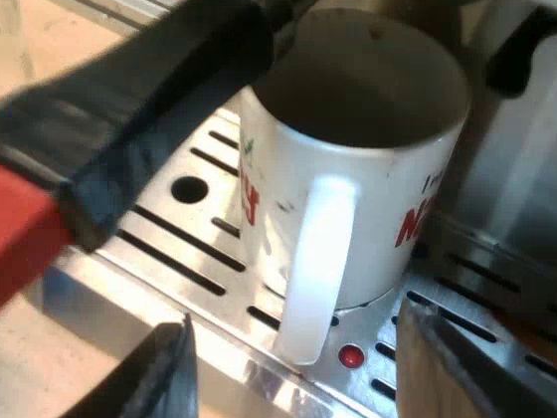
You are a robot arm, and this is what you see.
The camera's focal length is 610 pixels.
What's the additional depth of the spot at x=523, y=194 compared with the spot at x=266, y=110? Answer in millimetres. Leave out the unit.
65
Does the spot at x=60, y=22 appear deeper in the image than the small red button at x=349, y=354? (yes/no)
yes
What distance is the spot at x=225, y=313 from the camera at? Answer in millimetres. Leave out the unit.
258
